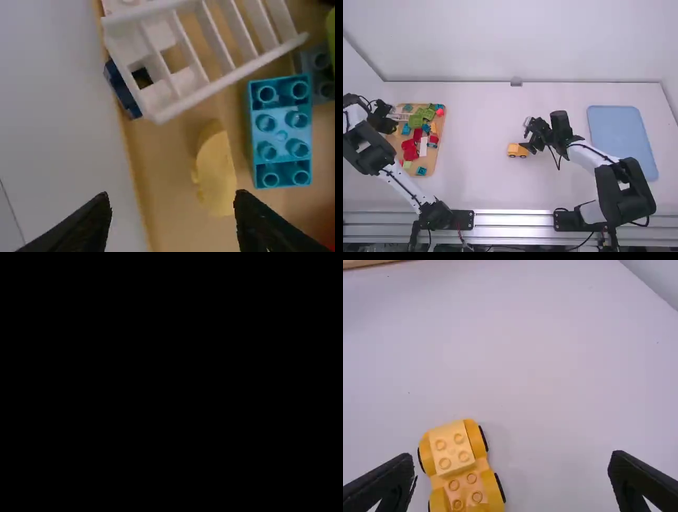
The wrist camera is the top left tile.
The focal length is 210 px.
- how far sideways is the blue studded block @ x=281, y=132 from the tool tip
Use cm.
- 6.3 cm to the right
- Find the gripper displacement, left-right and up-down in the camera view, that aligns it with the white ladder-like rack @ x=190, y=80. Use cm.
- 0.8 cm to the right, 5.1 cm up
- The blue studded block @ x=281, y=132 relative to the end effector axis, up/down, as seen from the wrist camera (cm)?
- 1.8 cm up
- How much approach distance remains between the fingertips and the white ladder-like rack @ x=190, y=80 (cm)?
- 2.3 cm
